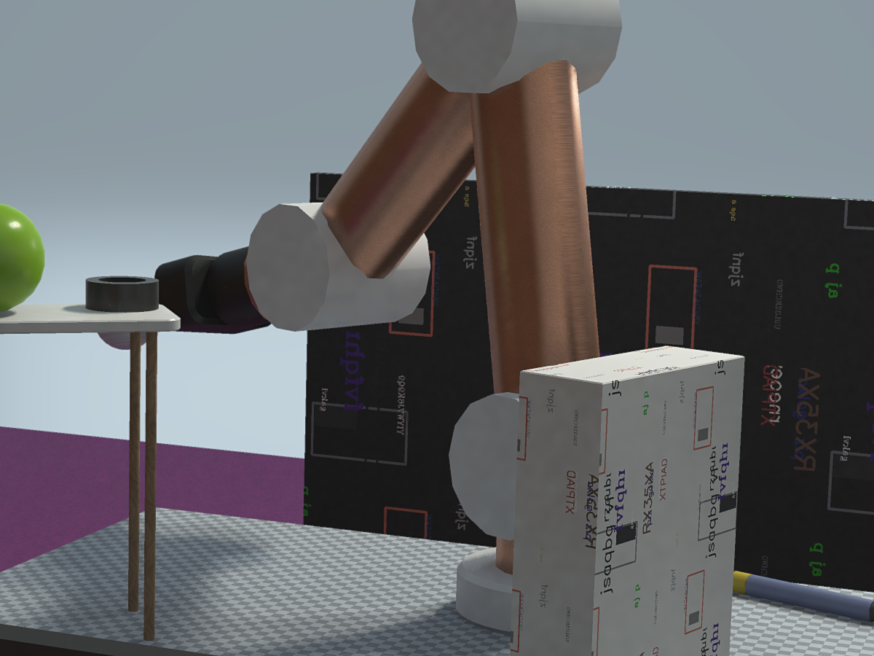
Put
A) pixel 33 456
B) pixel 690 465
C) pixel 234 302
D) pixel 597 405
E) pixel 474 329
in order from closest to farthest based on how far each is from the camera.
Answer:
1. pixel 597 405
2. pixel 690 465
3. pixel 234 302
4. pixel 474 329
5. pixel 33 456

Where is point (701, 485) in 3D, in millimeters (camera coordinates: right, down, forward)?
(164, 97, 1158)

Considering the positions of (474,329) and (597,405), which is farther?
(474,329)

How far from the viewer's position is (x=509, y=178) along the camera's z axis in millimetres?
1278

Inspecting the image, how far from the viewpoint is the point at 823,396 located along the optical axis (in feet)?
5.770

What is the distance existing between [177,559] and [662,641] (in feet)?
1.506

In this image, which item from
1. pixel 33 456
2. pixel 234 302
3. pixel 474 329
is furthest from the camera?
pixel 33 456

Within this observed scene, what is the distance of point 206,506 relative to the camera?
5637 millimetres

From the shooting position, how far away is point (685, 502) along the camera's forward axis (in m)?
1.145

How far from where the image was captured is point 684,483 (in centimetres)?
114.2

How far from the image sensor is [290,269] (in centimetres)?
146.0

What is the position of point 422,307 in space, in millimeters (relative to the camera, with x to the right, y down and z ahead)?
(-14, -20, 1887)

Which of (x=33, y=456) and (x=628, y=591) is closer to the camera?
(x=628, y=591)

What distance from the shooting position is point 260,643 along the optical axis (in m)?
1.245

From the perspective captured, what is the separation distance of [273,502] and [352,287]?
4330mm

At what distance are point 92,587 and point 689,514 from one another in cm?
46.7

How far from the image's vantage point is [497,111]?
50.41 inches

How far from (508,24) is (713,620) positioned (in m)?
0.413

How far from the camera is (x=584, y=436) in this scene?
107.1cm

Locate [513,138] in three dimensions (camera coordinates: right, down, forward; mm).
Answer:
(52, -130, 1276)

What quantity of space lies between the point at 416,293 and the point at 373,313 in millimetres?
40

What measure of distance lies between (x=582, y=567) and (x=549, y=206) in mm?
296
